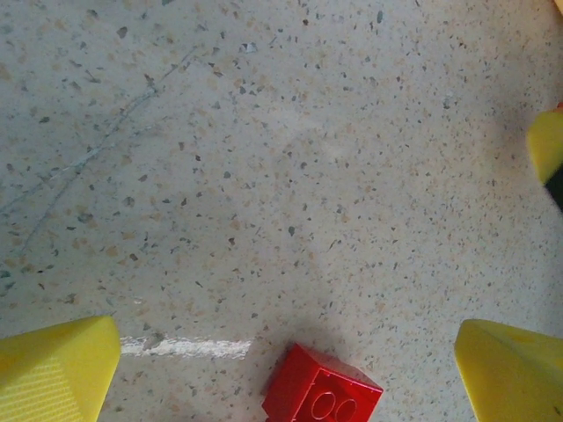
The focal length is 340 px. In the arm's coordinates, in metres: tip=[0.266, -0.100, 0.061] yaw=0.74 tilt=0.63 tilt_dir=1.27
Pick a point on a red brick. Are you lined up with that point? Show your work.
Red brick: at (321, 397)
Spot straight below the gripper: (218, 278)
Gap right in the image: about 0.039 m
Gap up in the image: about -0.058 m
Image right, in the arm's axes = (cos(yaw), sin(yaw)) = (cos(0.74), sin(0.74)) = (0.738, 0.674)
Image up, in the arm's axes = (-sin(yaw), cos(yaw)) = (-0.674, 0.738)
Move = gap right * image right + gap up * image up = 0.039 * (0.738, 0.674) + (-0.058) * (-0.674, 0.738) = (0.068, -0.017) m
Target = tip + move = (0.266, -0.100) + (0.068, -0.017) = (0.334, -0.117) m
Length of the move = sqrt(0.068^2 + (-0.017)^2) = 0.070 m
Lined up (within 0.02 m)? 0.070 >= 0.02, so no
